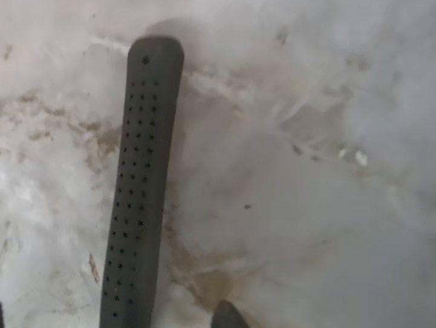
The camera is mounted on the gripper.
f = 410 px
[INFO] distance from camera to the handle at <139, 198>: 140 mm
[INFO] lens-to-pixel <390, 159> distance: 155 mm
[INFO] depth at pixel <56, 8>: 164 mm
[INFO] real distance pixel <45, 202> to pixel <17, 104>: 41 mm
[INFO] pixel <427, 83> distance from lens: 158 mm
[INFO] pixel <45, 202> distance to camera: 155 mm
